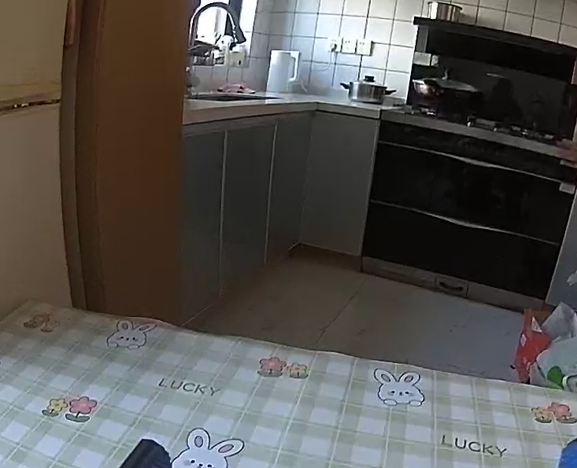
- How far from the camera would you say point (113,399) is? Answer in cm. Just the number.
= 62.9
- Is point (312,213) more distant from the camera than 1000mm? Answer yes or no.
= Yes.
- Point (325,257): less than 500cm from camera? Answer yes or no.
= Yes.
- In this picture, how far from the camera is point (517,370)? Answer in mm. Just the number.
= 1573
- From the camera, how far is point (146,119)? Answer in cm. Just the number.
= 108.7
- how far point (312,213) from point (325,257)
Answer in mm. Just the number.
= 235
